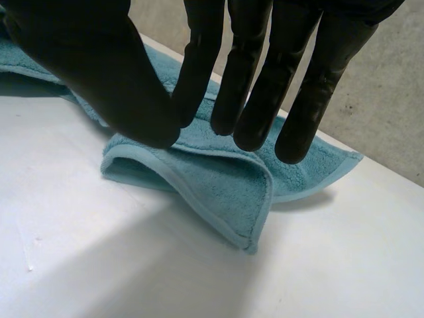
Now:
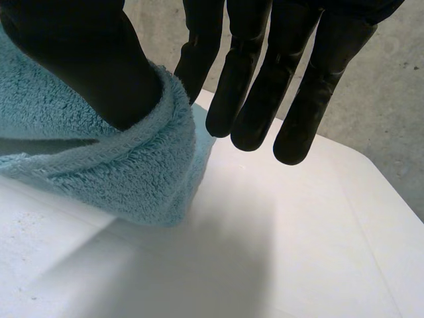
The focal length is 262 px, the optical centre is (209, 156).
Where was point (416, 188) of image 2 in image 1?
out of view
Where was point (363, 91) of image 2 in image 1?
out of view
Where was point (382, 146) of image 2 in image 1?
out of view
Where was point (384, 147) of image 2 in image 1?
out of view
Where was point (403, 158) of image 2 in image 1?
out of view
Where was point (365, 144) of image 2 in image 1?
out of view
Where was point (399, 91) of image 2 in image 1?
out of view
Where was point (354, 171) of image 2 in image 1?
out of view
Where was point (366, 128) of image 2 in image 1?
out of view
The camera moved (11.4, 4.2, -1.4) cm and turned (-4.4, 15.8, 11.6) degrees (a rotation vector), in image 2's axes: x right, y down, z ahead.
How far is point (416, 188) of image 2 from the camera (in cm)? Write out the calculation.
Same point in image 1: out of view, so can't triangulate
Estimated depth ≈ 64.4 cm
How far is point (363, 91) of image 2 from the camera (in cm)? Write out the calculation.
Same point in image 1: out of view, so can't triangulate
Estimated depth ≈ 59.2 cm
